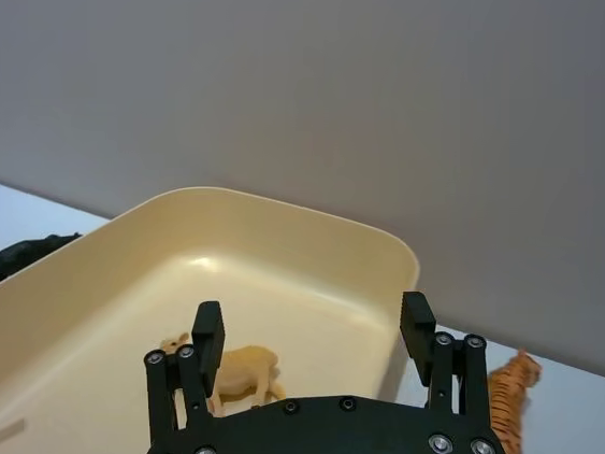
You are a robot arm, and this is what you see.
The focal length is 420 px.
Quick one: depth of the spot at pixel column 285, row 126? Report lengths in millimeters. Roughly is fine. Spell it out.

Three hundred sixty-two millimetres

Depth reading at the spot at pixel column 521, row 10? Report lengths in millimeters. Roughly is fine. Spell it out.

Two hundred fifty-eight millimetres

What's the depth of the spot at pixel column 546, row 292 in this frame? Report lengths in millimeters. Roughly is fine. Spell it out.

Three hundred thirty-seven millimetres

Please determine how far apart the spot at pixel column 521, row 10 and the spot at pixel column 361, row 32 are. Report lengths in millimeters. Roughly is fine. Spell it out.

One hundred four millimetres

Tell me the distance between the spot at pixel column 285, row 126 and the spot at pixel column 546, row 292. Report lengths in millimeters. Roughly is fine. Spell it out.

Two hundred fifty-four millimetres

